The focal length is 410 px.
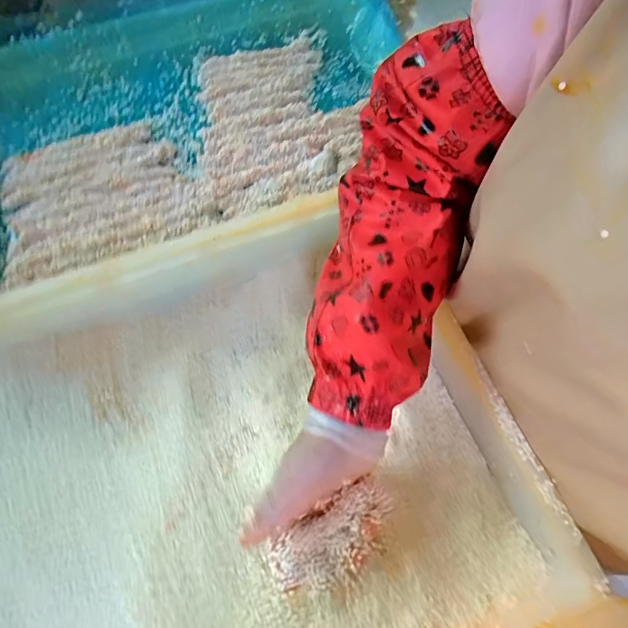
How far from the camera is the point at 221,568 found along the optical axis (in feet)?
1.163

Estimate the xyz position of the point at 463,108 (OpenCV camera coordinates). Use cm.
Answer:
(9.2, -12.8, 25.5)

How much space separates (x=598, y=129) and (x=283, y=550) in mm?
342

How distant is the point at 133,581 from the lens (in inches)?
13.37

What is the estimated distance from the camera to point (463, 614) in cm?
32.7

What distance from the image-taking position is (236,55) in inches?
22.36

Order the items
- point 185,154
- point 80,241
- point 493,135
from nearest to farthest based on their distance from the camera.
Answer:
point 493,135 < point 80,241 < point 185,154

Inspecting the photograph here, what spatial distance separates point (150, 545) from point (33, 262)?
1.038ft

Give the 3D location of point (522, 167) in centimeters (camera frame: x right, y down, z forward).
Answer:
(11.4, -8.1, 22.7)

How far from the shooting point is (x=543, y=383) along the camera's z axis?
25.0 cm

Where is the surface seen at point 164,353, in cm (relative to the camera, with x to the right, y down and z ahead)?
(-17.1, 4.4, 47.1)

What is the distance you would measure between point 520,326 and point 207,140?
0.435 m

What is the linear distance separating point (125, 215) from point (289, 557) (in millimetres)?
385

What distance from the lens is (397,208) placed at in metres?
0.301

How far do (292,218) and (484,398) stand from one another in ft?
0.822

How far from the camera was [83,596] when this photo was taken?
0.334 meters

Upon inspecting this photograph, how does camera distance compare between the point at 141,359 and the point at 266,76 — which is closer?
the point at 141,359

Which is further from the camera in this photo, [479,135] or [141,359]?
[141,359]

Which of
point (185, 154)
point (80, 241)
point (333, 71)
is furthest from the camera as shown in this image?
point (333, 71)

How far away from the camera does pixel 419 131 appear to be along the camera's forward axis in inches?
11.06

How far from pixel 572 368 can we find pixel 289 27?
24.01 inches

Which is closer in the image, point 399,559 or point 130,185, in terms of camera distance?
point 399,559

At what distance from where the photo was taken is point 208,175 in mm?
488
